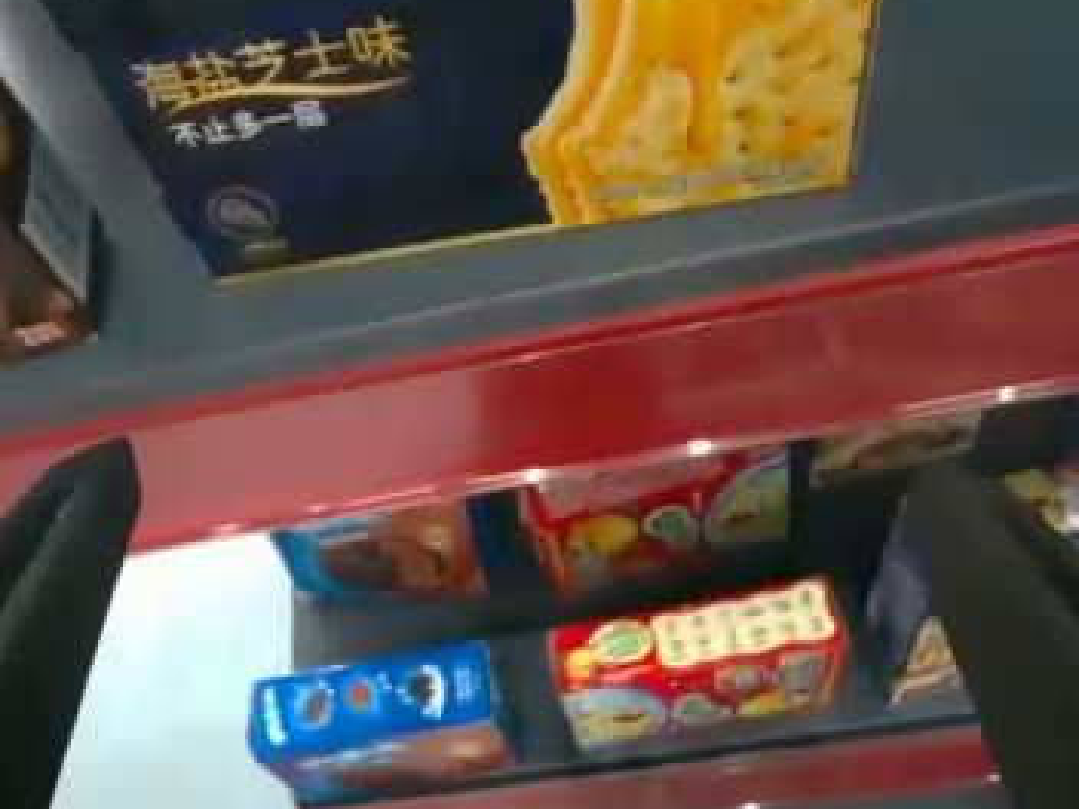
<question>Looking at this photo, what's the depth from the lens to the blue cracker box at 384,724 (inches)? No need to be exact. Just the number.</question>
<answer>21</answer>
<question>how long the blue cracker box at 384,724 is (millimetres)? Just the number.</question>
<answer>135</answer>
